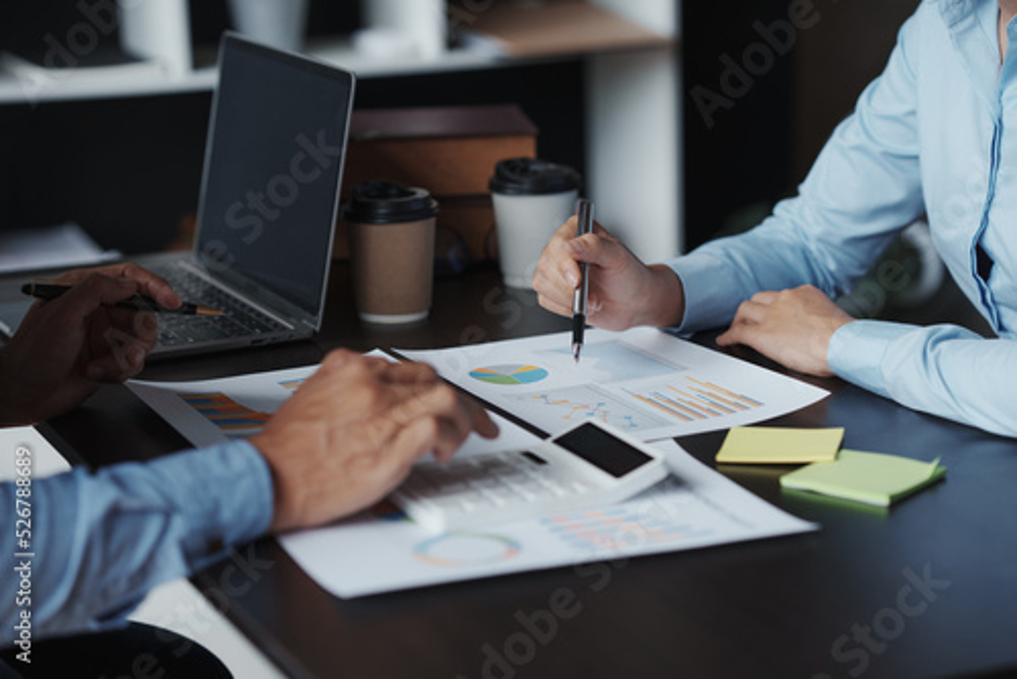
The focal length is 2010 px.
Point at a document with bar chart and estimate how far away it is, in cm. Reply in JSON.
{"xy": [621, 381], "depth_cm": 138.0}
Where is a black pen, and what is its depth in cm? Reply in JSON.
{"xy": [125, 303], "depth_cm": 141.5}
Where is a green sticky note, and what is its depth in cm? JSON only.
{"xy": [865, 476], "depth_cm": 119.9}
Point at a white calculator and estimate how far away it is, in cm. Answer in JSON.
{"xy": [531, 480], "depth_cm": 117.5}
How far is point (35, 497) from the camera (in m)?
1.101
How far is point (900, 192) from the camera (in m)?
1.628
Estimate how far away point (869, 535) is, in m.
1.138
